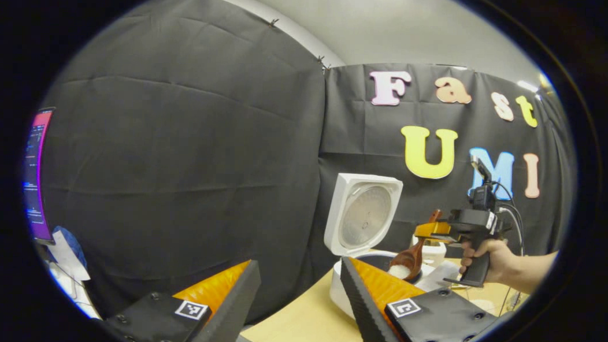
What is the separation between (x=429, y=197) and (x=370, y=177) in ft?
2.215

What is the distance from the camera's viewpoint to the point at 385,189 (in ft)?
1.723

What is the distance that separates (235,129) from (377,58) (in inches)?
130.17

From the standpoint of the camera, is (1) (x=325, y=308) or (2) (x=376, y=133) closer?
(1) (x=325, y=308)

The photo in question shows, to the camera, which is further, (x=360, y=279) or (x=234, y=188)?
(x=234, y=188)

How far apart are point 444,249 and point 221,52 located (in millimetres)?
1299

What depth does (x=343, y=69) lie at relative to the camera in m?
1.337

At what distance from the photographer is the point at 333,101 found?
4.322 feet

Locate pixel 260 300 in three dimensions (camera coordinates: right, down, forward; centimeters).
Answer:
(-25.3, 86.7, 82.1)

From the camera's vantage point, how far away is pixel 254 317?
76.0 cm

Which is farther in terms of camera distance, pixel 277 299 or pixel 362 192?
pixel 277 299

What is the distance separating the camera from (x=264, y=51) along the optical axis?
32.70 inches

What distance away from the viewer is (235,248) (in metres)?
0.746

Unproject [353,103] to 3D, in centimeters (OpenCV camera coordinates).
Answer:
(36.4, -56.0, 123.3)

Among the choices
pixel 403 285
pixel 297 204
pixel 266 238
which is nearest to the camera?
pixel 403 285

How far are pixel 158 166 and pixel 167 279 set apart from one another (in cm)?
50.7

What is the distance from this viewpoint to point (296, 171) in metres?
1.092

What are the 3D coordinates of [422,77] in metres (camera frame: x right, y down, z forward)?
(0.851, -0.780, 0.968)

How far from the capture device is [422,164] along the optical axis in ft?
3.004

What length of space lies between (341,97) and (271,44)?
0.684m

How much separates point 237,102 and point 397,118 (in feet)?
3.115

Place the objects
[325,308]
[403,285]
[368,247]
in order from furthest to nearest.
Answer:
[368,247] > [325,308] > [403,285]

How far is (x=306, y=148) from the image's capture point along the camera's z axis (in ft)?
3.832
